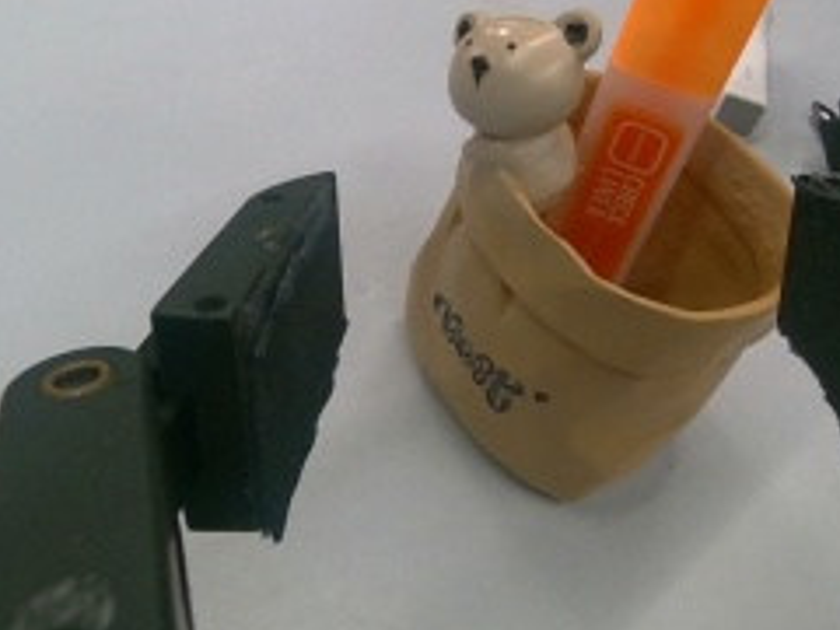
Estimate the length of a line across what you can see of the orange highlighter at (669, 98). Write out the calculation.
Actual size ~ 2.5 cm
Edges: (606, 72), (710, 115)
Size in the image = sqrt((710 - 606)**2 + (115 - 72)**2) = 113 px
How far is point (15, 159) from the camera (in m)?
0.233
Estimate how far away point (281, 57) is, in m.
0.300
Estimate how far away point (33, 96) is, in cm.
25.4
